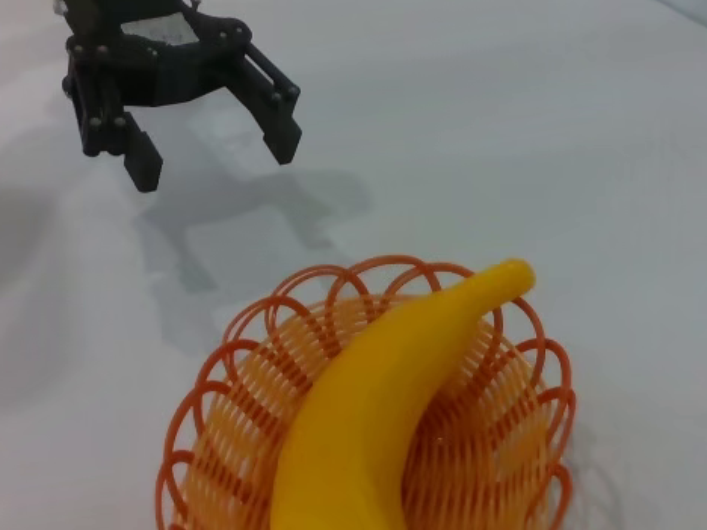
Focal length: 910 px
How far back from the lens is the point at (633, 408)? (in cm) Its depth is about 36.4 cm.
Say which is more distant from the camera: the point at (524, 3) or the point at (485, 444). That's the point at (524, 3).
What's the range from the camera to the point at (464, 496)? (in cm) Close to 31.9 cm.
Give the depth of the point at (441, 32) relative to the camera. (in cm) The point at (441, 32) sits about 70.7 cm away.
